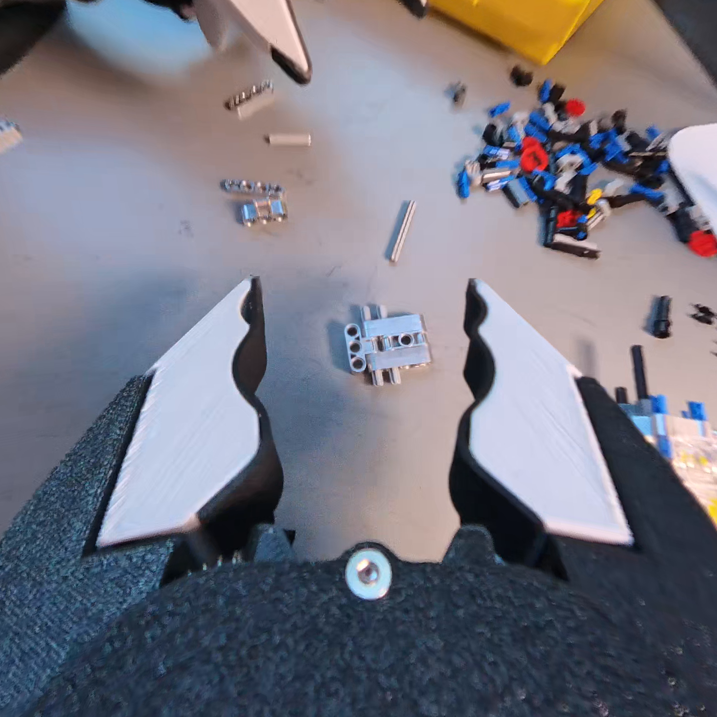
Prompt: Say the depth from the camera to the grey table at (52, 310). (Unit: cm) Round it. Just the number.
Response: 19

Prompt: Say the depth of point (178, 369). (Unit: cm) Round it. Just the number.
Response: 9

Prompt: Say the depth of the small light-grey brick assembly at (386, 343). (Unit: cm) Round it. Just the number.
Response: 18

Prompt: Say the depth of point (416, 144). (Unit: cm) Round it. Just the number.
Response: 23

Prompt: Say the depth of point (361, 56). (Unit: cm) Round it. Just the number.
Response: 24

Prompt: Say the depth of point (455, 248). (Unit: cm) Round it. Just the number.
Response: 21

